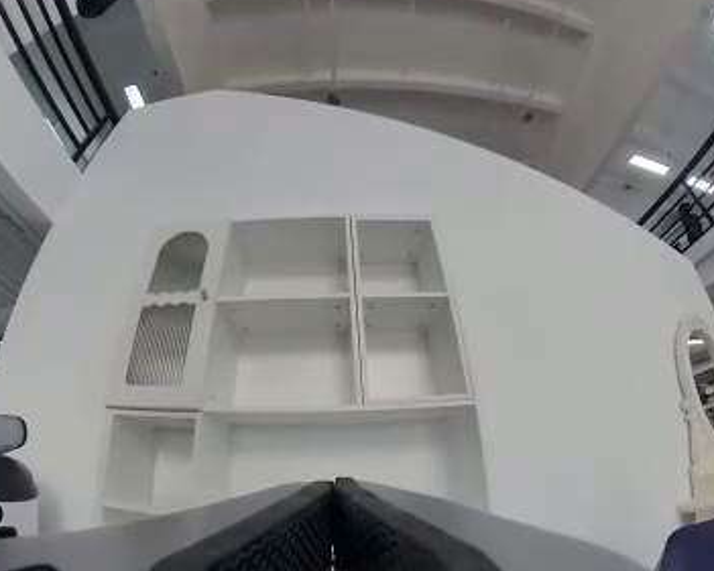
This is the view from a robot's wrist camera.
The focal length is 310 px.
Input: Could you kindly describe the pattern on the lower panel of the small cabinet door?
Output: The lower panel has a pattern of fine, closely spaced stripes.
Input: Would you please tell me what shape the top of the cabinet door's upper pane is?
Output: The top of the upper pane is a rounded arch.
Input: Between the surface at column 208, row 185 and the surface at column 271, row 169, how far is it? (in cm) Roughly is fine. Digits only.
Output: 32
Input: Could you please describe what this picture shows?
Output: A wide-angle view looks up at a white shelving unit against a plain white wall, with a mirror at the right, ceiling beams and dark railings above, and dark gripper fingers at the bottom.
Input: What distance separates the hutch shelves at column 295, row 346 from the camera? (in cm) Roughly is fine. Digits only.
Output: 100
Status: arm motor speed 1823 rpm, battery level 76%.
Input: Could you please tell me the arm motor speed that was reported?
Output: The reported arm motor speed is 1823 rpm.
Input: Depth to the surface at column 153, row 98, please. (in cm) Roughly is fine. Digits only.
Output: 388
